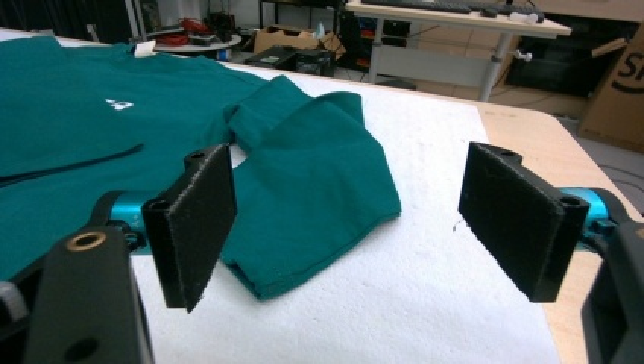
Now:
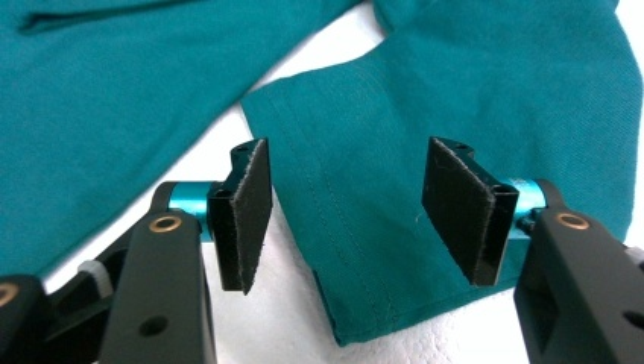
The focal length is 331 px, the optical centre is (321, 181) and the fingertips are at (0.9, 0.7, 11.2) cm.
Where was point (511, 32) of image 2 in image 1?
[314, 137]
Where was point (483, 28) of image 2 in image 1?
[300, 138]
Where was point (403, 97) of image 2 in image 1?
[267, 179]
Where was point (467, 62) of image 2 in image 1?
[297, 155]
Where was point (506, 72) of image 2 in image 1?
[318, 154]
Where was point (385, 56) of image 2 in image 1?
[250, 163]
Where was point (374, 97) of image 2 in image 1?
[250, 184]
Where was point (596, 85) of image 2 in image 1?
[361, 150]
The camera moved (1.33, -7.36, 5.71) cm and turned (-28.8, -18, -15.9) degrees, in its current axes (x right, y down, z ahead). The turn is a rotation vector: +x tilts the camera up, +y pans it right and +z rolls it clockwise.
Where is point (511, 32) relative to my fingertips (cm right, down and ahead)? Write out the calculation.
Match in image 1: (314, 137)
Lens distortion: small
Without the rotation = (314, 137) rotated by (28.8, 18, 15.9) degrees = (478, -54)
Shift in y = -54 - 32 = -86 px
Pixels from centre = -54 - 181 = -235 px
Depth = (focal length * move down - pixels from centre * move ahead) / shift = (331 * (-7.36) - (-235) * 5.71) / (-86) = (-2436.16 - (-1341.85)) / (-86) = -1094.31 / (-86) = 12.7 cm
Right of the camera = (x - centre x) * depth / focal length = (511 - 321) * 12.7 / 331 = 7.3 cm
Down from the camera = (y - centre y) * depth / focal length = (32 - 181) * 12.7 / 331 = -5.7 cm
From the fingertips = (right, down, depth) - fingertips = (7.3, -5.7, 12.7) - (0.9, 0.7, 11.2) = (6.4, -6.4, 1.5) cm
If I closed now, would that point be between the fingertips? no
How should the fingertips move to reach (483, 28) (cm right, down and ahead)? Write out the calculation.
Match in image 1: (300, 138)
Lens distortion: small
Without the rotation = (300, 138) rotated by (28.8, 18, 15.9) degrees = (459, -55)
Shift in y = -55 - 28 = -83 px
Pixels from centre = -55 - 181 = -236 px
Depth = (focal length * move down - pixels from centre * move ahead) / shift = (331 * (-7.36) - (-236) * 5.71) / (-83) = (-2436.16 - (-1347.56)) / (-83) = -1088.6 / (-83) = 13.1 cm
Right of the camera = (x - centre x) * depth / focal length = (483 - 321) * 13.1 / 331 = 6.4 cm
Down from the camera = (y - centre y) * depth / focal length = (28 - 181) * 13.1 / 331 = -6.1 cm
From the fingertips = (right, down, depth) - fingertips = (6.4, -6.1, 13.1) - (0.9, 0.7, 11.2) = (5.5, -6.8, 1.9) cm
If I closed now, would that point be between the fingertips? no
